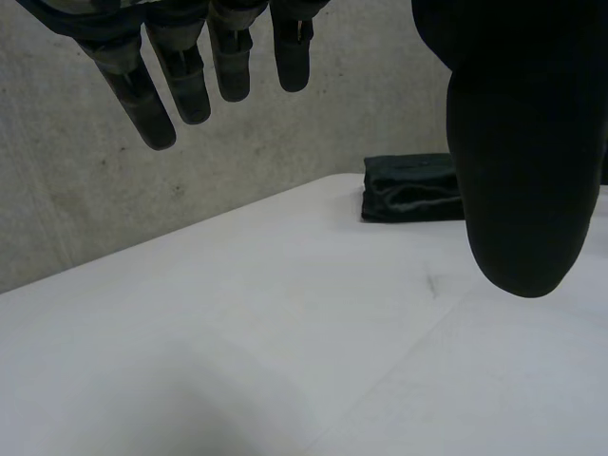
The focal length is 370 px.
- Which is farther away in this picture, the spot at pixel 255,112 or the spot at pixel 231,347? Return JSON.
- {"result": "spot at pixel 255,112"}
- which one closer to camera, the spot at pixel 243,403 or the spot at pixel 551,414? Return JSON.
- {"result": "spot at pixel 551,414"}
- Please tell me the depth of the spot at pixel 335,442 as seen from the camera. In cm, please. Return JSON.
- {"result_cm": 22.8}
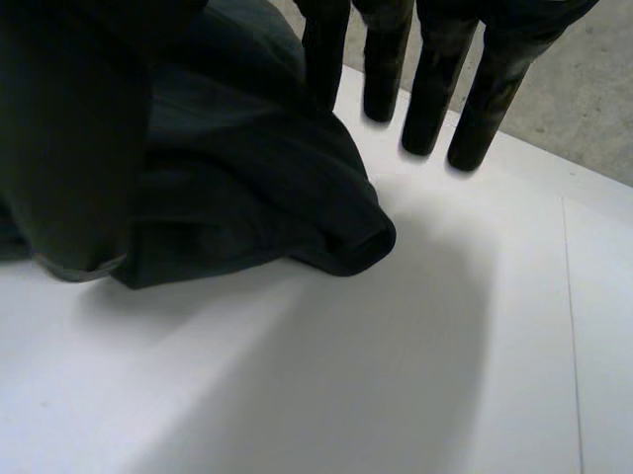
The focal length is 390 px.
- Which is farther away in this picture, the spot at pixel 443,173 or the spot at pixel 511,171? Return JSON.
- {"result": "spot at pixel 511,171"}
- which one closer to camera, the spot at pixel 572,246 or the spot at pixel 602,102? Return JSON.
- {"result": "spot at pixel 572,246"}
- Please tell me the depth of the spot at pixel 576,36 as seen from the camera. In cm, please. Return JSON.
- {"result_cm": 40.6}
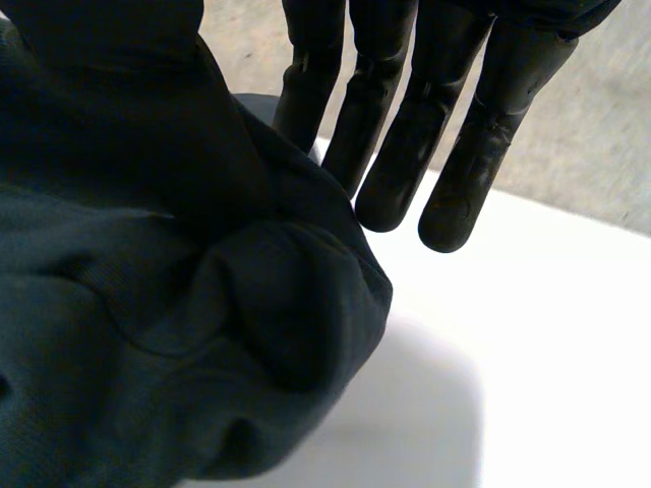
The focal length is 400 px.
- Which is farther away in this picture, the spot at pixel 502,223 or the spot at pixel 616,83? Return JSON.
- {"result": "spot at pixel 616,83"}
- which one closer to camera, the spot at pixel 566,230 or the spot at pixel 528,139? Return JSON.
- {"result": "spot at pixel 566,230"}
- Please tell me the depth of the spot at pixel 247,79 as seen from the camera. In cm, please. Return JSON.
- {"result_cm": 70.1}
